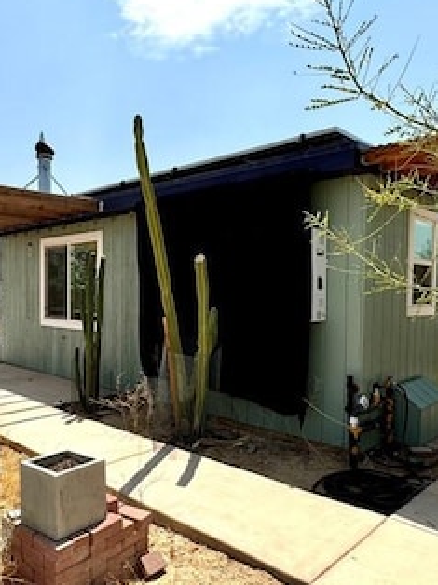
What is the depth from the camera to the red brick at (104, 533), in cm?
225.2
